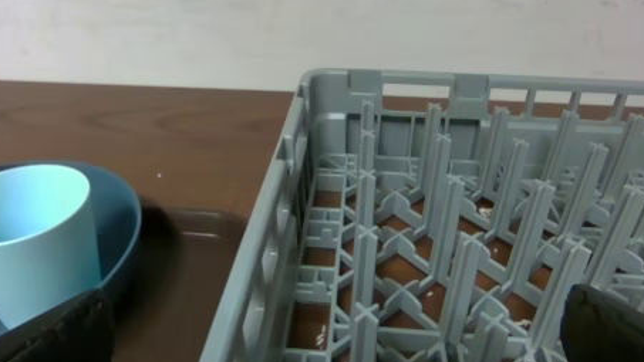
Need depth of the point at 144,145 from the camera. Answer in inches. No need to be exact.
19in.
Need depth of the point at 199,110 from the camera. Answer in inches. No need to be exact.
22in.
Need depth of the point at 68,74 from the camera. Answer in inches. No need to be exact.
25in.
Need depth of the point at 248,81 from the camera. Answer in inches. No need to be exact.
24in.
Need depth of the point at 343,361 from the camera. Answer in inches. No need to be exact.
11in.
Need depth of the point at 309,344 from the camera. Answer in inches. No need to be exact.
11in.
